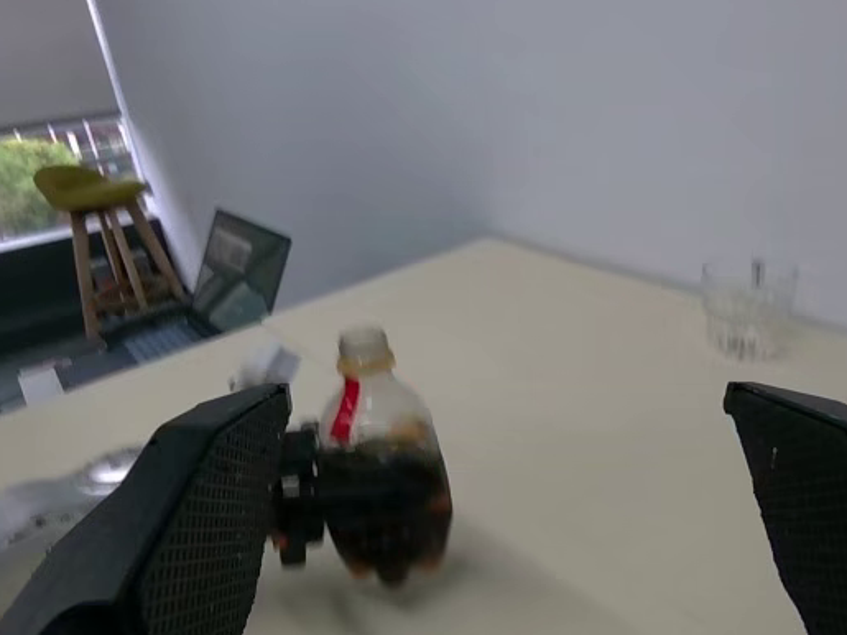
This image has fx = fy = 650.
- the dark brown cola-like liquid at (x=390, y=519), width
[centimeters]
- approximately 6.6 centimeters
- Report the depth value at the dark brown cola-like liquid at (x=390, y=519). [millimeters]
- approximately 333 millimeters
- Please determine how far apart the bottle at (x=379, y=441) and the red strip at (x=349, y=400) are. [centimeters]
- approximately 2.6 centimeters
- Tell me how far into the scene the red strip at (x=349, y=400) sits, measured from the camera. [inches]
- approximately 12.9 inches
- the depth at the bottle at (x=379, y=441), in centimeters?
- approximately 32.9 centimeters
